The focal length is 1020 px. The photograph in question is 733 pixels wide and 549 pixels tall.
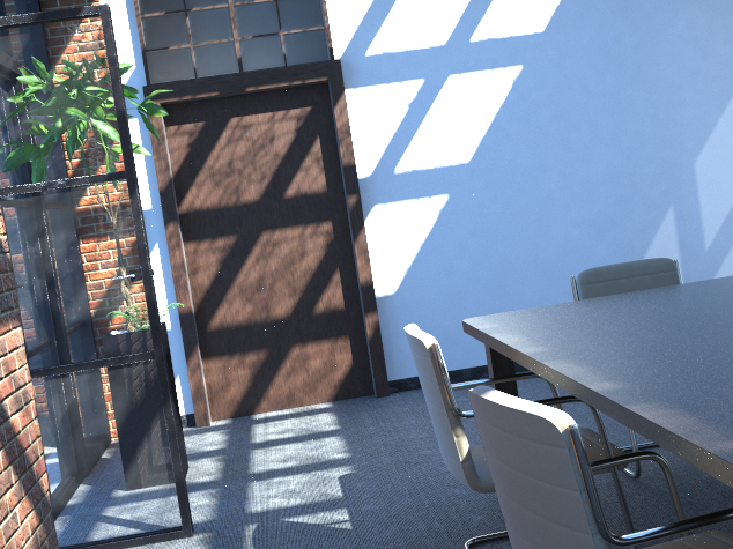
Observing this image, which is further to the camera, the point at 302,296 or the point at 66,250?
the point at 302,296

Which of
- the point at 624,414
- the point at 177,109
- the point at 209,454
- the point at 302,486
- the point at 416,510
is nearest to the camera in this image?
the point at 624,414

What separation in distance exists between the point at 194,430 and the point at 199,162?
6.24ft

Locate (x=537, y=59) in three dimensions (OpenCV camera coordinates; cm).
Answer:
(125, -157, 746)

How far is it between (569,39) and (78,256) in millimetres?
4293

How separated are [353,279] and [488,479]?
3.98 m

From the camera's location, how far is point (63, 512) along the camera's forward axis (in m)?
4.72

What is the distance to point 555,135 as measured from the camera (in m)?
7.50

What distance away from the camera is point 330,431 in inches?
257

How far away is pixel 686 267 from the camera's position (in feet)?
25.1

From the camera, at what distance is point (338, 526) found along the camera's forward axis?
4.58 metres

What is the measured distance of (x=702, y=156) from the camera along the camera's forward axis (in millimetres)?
7621

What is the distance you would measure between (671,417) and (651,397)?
0.24 m

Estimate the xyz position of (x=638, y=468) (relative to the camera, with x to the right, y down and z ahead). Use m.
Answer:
(1.20, 0.86, 4.53)

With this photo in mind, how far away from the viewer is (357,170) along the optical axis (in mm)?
7380

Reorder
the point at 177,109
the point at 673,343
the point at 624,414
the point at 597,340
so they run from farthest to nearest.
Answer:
the point at 177,109 > the point at 597,340 > the point at 673,343 > the point at 624,414

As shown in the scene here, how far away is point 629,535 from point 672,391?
0.62 metres

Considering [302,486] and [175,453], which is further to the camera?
[302,486]

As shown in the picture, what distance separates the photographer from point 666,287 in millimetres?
4787

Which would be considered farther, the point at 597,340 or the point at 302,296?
the point at 302,296

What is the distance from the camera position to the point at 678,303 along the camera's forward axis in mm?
4206

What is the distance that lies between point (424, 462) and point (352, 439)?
2.86ft

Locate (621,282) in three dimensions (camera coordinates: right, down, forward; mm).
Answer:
(1259, 39, 5061)
